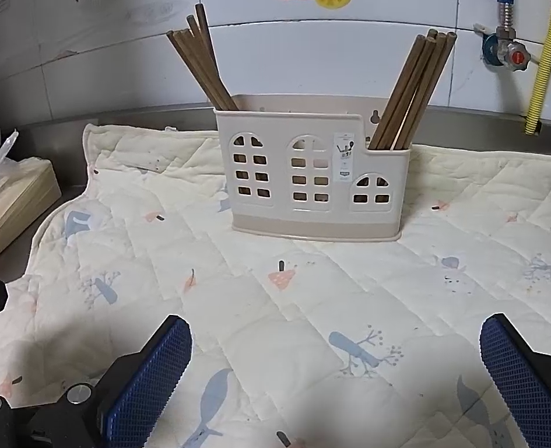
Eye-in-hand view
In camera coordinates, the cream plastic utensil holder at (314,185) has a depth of 14 inches.
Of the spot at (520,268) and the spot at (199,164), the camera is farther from the spot at (199,164).
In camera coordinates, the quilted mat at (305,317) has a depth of 12 inches.
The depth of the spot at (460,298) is 12 inches.
